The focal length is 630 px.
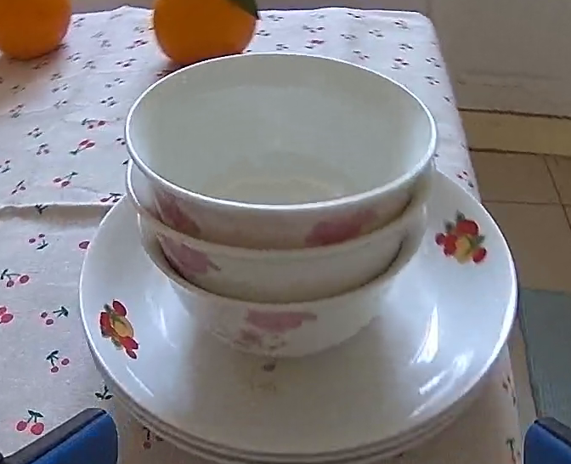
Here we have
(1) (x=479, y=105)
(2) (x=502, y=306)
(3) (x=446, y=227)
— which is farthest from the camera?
(1) (x=479, y=105)

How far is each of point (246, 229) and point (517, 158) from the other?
122.1 centimetres

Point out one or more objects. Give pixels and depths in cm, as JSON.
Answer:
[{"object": "plain orange", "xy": [24, 3], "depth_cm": 46.8}, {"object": "leafy orange", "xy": [203, 10], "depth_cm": 43.9}]

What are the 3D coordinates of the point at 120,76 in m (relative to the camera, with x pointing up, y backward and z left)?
(0.123, -0.476, 0.130)

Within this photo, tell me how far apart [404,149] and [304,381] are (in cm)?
9.8

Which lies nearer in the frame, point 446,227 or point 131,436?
point 131,436

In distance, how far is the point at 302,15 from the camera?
1.817ft

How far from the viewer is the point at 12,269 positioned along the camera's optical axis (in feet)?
1.05

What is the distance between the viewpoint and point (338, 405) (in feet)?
0.79

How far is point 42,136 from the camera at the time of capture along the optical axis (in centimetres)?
41.7

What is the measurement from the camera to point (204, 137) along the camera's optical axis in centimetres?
25.0

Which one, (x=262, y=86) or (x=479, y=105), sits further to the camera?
(x=479, y=105)

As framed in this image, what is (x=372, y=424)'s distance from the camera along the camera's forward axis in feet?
0.75

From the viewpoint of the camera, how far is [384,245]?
0.662 ft

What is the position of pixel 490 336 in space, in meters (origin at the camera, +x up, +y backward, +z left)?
(-0.039, -0.230, -0.078)

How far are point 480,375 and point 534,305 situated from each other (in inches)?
33.56

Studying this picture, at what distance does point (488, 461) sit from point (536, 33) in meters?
1.08

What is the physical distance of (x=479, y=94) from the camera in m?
1.23
